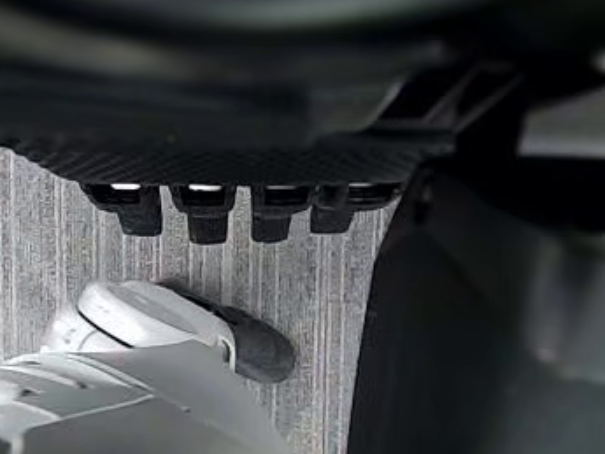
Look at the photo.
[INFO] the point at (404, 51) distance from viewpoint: 50mm
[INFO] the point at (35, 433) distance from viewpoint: 88mm
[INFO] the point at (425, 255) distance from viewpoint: 54mm
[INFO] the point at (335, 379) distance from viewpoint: 596mm
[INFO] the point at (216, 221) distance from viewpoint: 158mm
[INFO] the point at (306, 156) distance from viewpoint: 72mm
